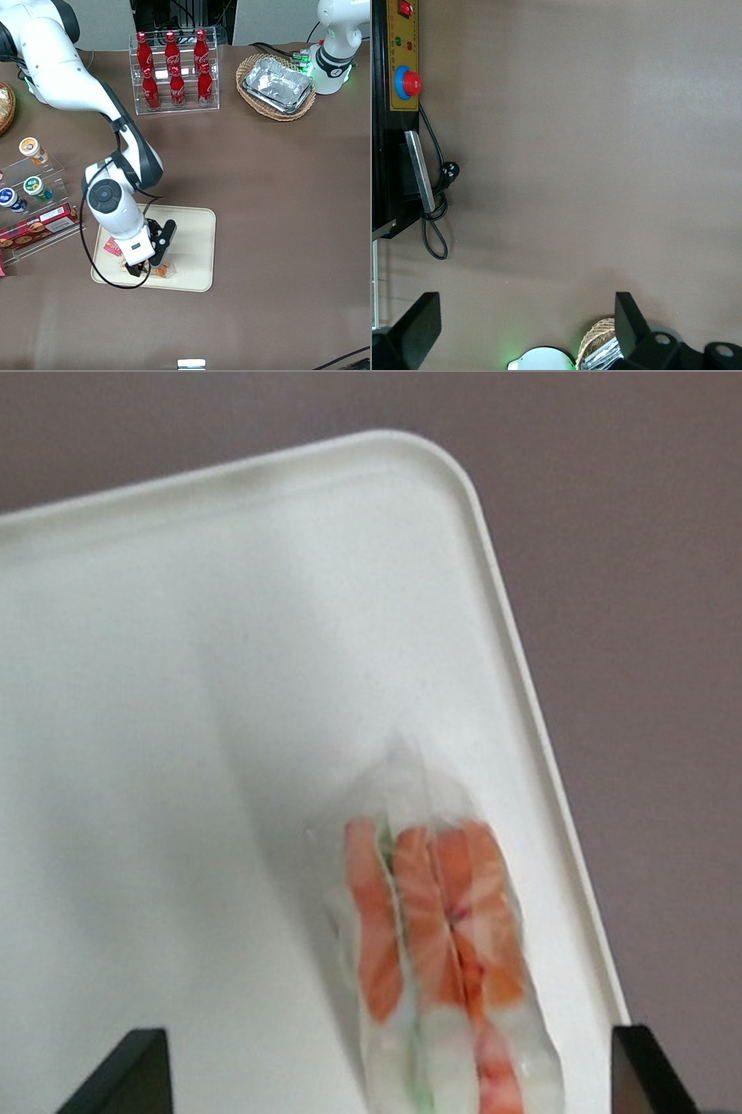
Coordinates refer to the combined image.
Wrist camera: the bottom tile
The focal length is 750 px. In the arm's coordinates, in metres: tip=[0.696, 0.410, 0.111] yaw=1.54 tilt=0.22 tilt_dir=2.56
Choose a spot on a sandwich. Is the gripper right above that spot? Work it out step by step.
Sandwich: at (441, 1011)
Where the gripper would land: (388, 977)
Offset right in the image ~ 0.015 m
Offset up in the image ~ -0.010 m
Image right, in the arm's axes = (cos(yaw), sin(yaw)) = (cos(1.54), sin(1.54)) = (0.031, 1.000)
Image up, in the arm's axes = (-sin(yaw), cos(yaw)) = (-1.000, 0.031)
Move = offset right * image right + offset up * image up = 0.015 * (0.031, 1.000) + (-0.010) * (-1.000, 0.031) = (0.010, 0.015) m
Target = tip + move = (0.696, 0.410) + (0.010, 0.015) = (0.706, 0.425) m
Length of the move = sqrt(0.010**2 + 0.015**2) = 0.018 m
Lined up (within 0.02 m)? 0.018 < 0.02, so yes
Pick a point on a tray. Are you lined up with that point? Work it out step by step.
Tray: at (69, 756)
Where the gripper would land: (388, 977)
Offset right in the image ~ -0.108 m
Offset up in the image ~ 0.069 m
Image right, in the arm's axes = (cos(yaw), sin(yaw)) = (cos(1.54), sin(1.54)) = (0.031, 1.000)
Image up, in the arm's axes = (-sin(yaw), cos(yaw)) = (-1.000, 0.031)
Move = offset right * image right + offset up * image up = -0.108 * (0.031, 1.000) + 0.069 * (-1.000, 0.031) = (-0.072, -0.106) m
Target = tip + move = (0.696, 0.410) + (-0.072, -0.106) = (0.624, 0.304) m
Length of the move = sqrt((-0.072)**2 + (-0.106)**2) = 0.128 m
Lined up (within 0.02 m)? 0.128 >= 0.02, so no
